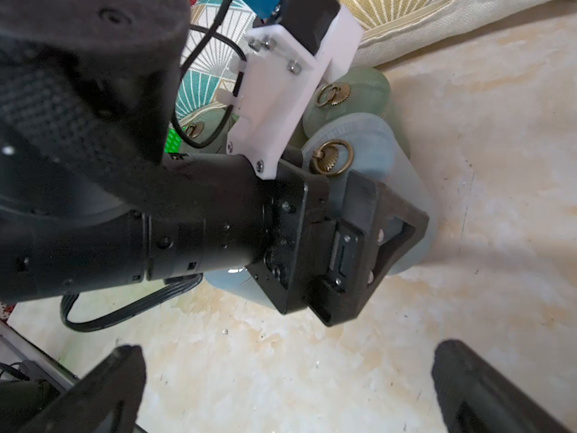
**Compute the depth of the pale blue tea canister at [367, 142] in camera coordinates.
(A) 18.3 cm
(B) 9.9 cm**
A

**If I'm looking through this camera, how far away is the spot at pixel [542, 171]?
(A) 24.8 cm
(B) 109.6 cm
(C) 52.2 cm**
A

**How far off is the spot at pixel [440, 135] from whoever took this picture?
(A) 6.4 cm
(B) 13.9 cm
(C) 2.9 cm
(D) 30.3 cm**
D

